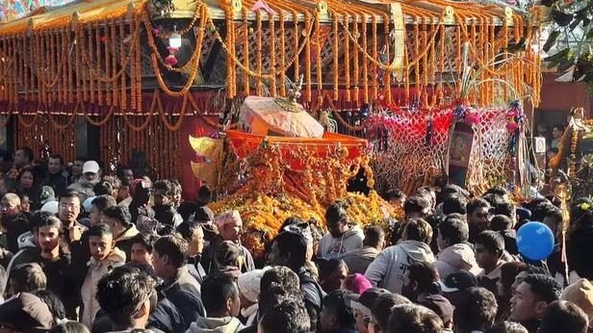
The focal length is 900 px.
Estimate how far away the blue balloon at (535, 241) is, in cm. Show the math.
Edge pixels: (535, 221), (535, 261)
Physical size ~ 25.5 cm
Size in pixels = 261 - 221 = 40 px
Depth = focal length * physical size / size in pixels = 900 * 25.5 / 40 = 573.8 cm
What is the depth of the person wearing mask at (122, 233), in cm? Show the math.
Edge pixels: (103, 211), (130, 258)
Physical size ~ 35.6 cm
Size in pixels = sqrt((130 - 103)**2 + (258 - 211)**2) = 54 px
Depth = focal length * physical size / size in pixels = 900 * 35.6 / 54 = 593.3 cm
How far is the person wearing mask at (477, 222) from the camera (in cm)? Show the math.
Edge pixels: (470, 199), (472, 242)
Physical size ~ 32.2 cm
Size in pixels = sqrt((472 - 470)**2 + (242 - 199)**2) = 43 px
Depth = focal length * physical size / size in pixels = 900 * 32.2 / 43 = 674.0 cm
